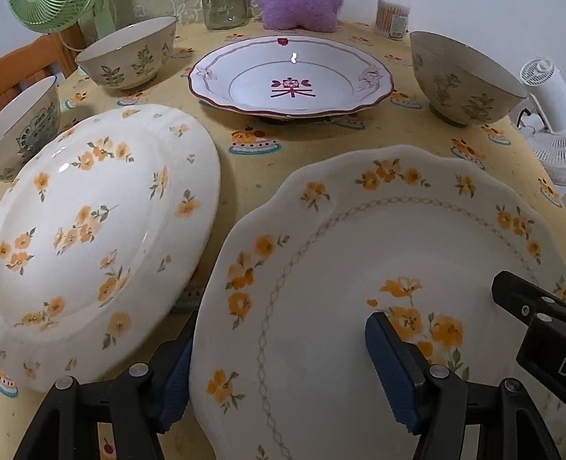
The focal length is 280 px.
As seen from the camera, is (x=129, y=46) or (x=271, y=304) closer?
(x=271, y=304)

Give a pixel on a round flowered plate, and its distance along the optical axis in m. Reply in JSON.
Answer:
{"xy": [97, 234], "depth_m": 0.149}

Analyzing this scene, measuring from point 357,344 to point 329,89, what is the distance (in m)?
0.218

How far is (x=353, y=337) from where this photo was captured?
116 millimetres

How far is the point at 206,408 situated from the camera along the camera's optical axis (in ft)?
0.252

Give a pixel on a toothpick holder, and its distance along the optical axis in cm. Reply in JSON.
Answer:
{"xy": [394, 18], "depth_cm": 33.0}

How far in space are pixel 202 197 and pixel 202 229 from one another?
0.018 metres

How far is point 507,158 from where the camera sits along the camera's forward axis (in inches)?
8.02

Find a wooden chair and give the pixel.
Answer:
(2, 76)

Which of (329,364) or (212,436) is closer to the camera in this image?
(212,436)

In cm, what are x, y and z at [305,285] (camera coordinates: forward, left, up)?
(12.3, -1.0, -2.5)

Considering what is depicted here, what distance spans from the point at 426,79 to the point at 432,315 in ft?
0.654

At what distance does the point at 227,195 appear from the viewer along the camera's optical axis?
0.559 feet

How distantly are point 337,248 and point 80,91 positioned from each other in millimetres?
421

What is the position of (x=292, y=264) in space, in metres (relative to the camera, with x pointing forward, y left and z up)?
(0.124, -0.004, -0.015)

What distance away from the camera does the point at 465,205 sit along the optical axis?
0.141 metres

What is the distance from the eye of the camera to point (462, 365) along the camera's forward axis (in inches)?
4.18

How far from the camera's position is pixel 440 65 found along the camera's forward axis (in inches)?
6.59

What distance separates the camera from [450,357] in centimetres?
10.9

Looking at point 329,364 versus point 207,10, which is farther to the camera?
point 207,10
